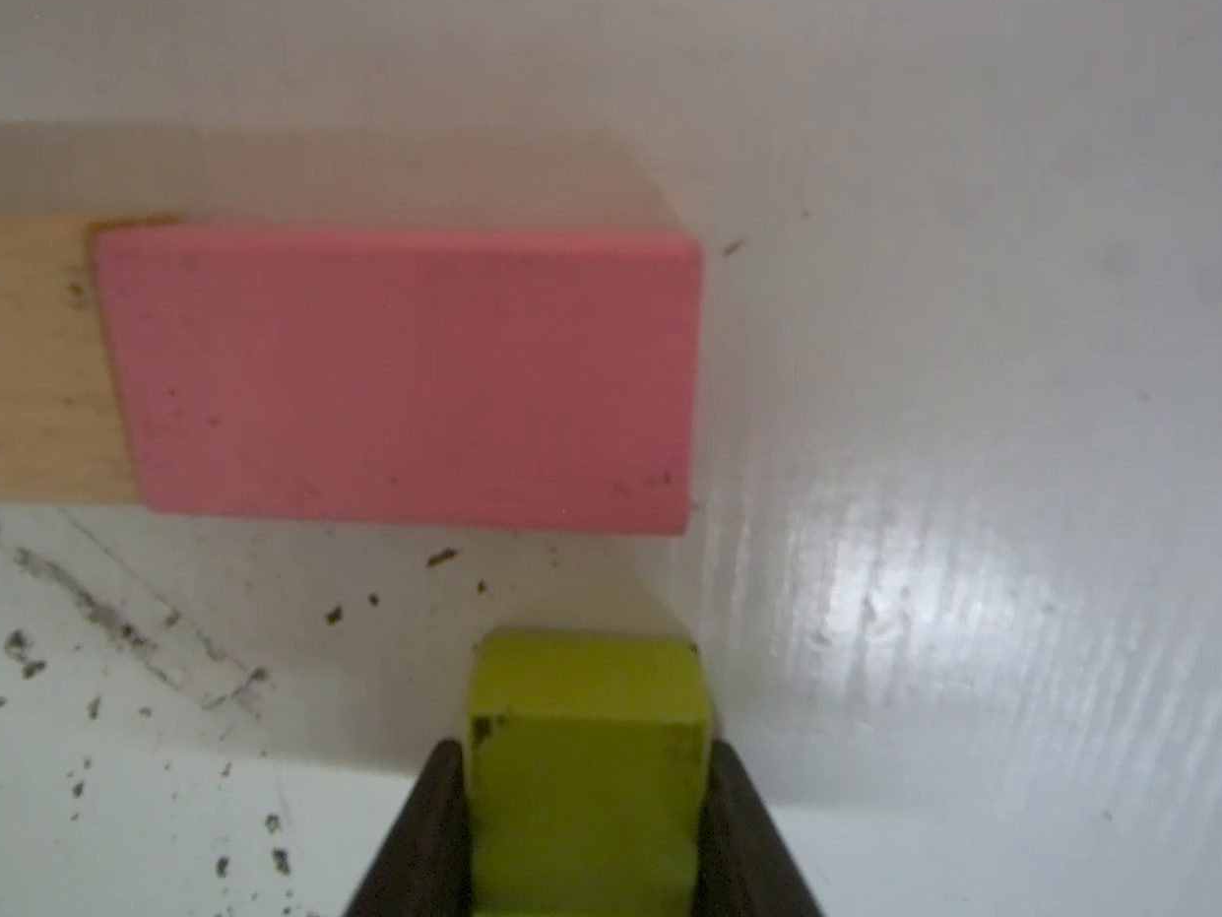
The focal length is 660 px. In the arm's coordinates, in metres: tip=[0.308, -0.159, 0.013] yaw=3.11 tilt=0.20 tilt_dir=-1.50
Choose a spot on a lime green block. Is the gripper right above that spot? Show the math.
Lime green block: pixel (585, 776)
Going straight down, the gripper lands at: (586, 775)
Gap right in the image ≈ 0.001 m
Gap up in the image ≈ 0.014 m
Image right, in the arm's axes = (cos(yaw), sin(yaw)) = (cos(3.11), sin(3.11)) = (-1.000, 0.032)
Image up, in the arm's axes = (-sin(yaw), cos(yaw)) = (-0.032, -1.000)
Move = gap right × image right + gap up × image up = 0.001 × (-1.000, 0.032) + 0.014 × (-0.032, -1.000) = (-0.001, -0.014) m
New position = tip + move = (0.308, -0.159) + (-0.001, -0.014) = (0.307, -0.173) m
Length of the move = √((-0.001)² + (-0.014)²) = 0.014 m
Lined up (within 0.02 m)? 0.014 < 0.02, so yes
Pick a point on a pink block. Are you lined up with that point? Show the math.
Pink block: pixel (400, 387)
Going straight down, the gripper lands at: (586, 775)
Gap right in the image ≈ -0.018 m
Gap up in the image ≈ 0.057 m
Image right, in the arm's axes = (cos(yaw), sin(yaw)) = (cos(3.11), sin(3.11)) = (-1.000, 0.032)
Image up, in the arm's axes = (-sin(yaw), cos(yaw)) = (-0.032, -1.000)
Move = gap right × image right + gap up × image up = -0.018 × (-1.000, 0.032) + 0.057 × (-0.032, -1.000) = (0.016, -0.058) m
New position = tip + move = (0.308, -0.159) + (0.016, -0.058) = (0.324, -0.217) m
Length of the move = √(0.016² + (-0.058)²) = 0.060 m
Lined up (within 0.02 m)? 0.060 ≥ 0.02, so no
